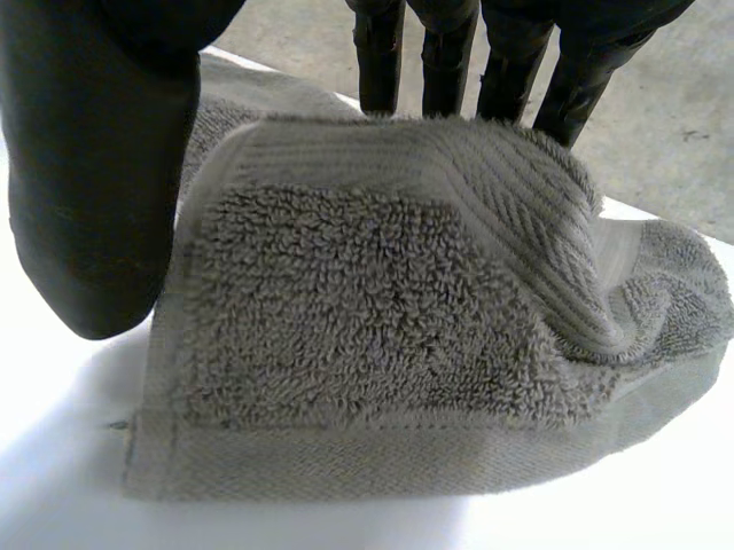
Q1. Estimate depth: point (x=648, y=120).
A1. 22.7 in

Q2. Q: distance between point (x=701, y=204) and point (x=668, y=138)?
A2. 4.0 in

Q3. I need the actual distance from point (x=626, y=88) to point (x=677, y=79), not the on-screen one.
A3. 2.1 in

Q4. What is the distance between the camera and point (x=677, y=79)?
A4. 21.7 in

